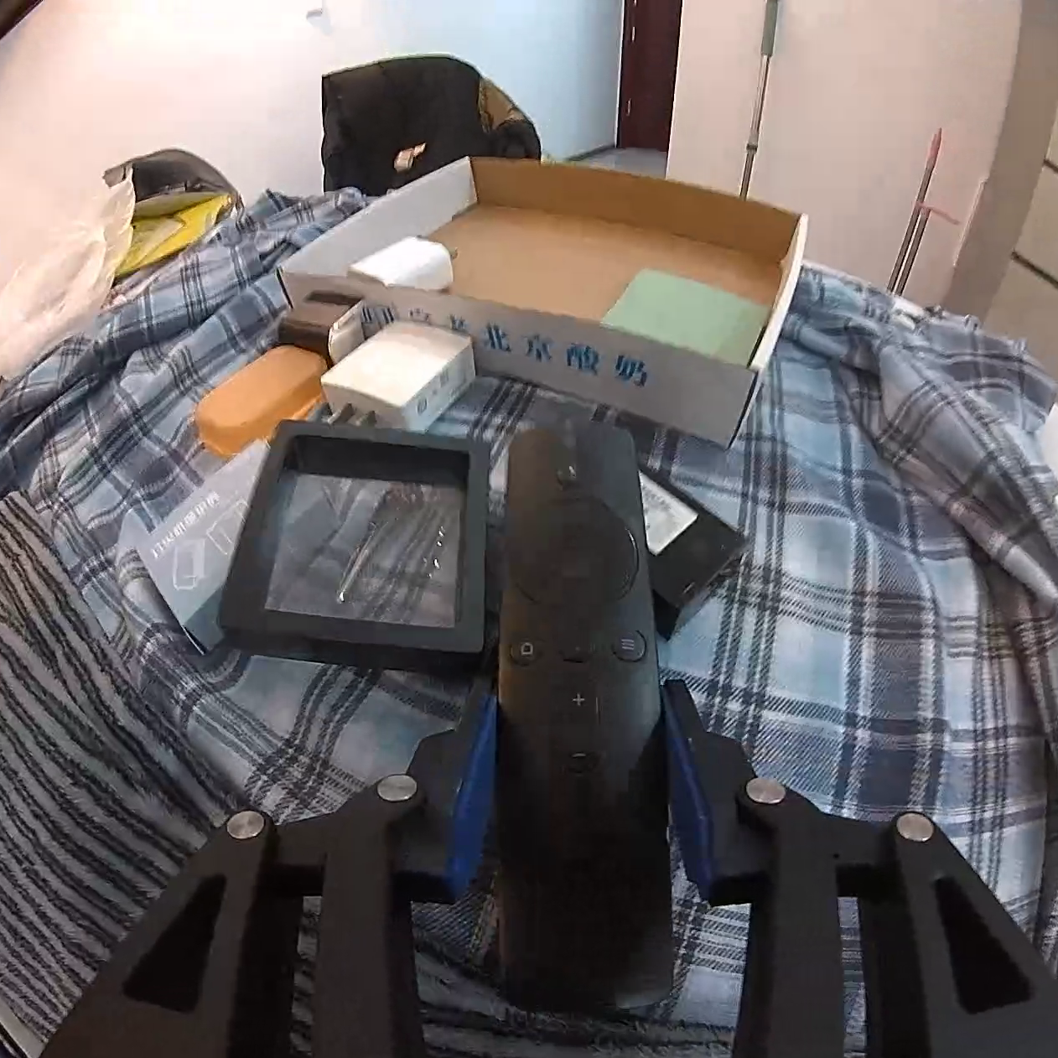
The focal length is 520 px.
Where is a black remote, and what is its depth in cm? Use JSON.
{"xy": [583, 792], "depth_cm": 9.1}
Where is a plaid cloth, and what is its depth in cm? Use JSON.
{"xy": [909, 637], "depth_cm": 13.7}
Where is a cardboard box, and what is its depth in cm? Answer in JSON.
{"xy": [550, 244], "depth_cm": 27.2}
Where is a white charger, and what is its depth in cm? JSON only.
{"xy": [406, 372], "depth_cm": 17.8}
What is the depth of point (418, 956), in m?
0.085
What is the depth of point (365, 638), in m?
0.117
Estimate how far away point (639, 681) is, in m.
0.102
